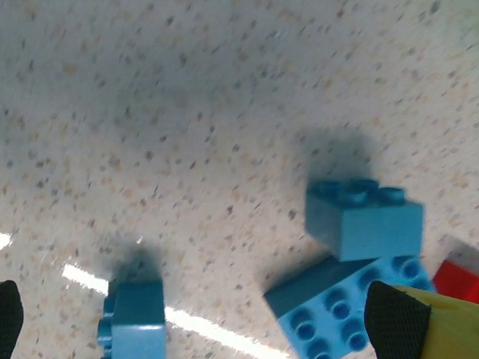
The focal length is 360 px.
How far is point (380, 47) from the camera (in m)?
0.151
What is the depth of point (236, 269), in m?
0.159
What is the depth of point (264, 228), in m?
0.158
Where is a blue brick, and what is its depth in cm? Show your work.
Pixel: (133, 333)
Endpoints: (97, 335), (165, 335)
Span in pixels = 165 - 97 = 68 px
Real span ≈ 2.5 cm
Depth = focal length * real span / span in pixels = 360 * 2.5 / 68 = 13.2 cm
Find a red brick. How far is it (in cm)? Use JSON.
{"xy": [464, 277], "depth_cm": 15.8}
